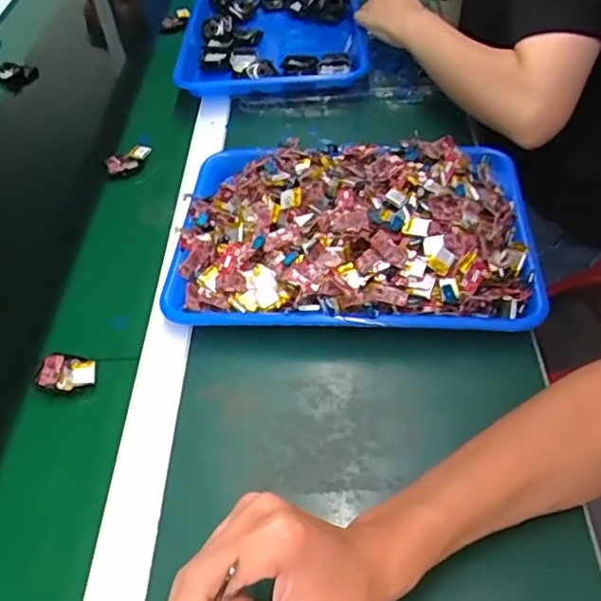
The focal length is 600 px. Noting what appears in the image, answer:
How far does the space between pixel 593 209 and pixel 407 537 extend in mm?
631

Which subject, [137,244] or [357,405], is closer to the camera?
[357,405]

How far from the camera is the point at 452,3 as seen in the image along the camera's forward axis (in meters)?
1.816

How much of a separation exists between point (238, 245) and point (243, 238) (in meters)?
0.014

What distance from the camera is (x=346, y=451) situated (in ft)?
1.488

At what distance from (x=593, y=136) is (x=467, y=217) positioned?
11.77 inches

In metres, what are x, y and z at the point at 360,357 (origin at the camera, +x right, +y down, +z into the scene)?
(0.050, 0.048, 0.504)

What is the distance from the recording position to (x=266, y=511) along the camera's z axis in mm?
320

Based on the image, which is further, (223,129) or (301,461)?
(223,129)

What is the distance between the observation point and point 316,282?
1.673 feet

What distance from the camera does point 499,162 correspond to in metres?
0.628

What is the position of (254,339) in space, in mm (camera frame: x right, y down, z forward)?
(-39, 33, 512)

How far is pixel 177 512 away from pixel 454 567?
19.2cm

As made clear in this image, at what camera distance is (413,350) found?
500mm

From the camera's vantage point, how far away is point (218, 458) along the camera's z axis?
457 mm

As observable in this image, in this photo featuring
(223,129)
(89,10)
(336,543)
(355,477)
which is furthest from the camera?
(89,10)

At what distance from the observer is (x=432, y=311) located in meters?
0.499

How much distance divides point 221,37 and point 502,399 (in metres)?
0.645

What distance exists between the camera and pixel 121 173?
2.322 feet

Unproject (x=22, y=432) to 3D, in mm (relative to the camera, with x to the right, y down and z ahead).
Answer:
(-226, 108, 492)

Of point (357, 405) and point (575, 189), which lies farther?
point (575, 189)

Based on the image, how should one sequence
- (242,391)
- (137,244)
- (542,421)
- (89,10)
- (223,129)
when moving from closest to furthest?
(542,421) < (242,391) < (137,244) < (223,129) < (89,10)

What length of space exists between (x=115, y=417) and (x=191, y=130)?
1.321ft
